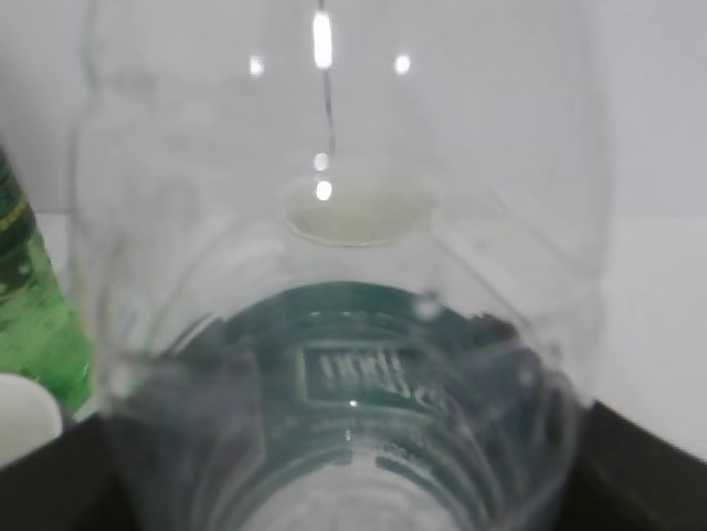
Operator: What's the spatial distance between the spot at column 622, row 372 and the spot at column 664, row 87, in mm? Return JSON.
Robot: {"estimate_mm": 177}
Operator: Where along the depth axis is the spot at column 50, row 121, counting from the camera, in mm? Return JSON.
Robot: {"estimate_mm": 386}
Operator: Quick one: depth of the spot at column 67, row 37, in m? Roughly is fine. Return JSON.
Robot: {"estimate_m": 0.35}
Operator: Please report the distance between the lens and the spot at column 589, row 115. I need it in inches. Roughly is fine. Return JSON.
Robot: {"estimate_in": 13}
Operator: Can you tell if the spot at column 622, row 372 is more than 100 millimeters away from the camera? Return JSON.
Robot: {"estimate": true}
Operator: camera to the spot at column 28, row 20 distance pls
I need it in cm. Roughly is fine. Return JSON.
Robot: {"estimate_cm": 34}
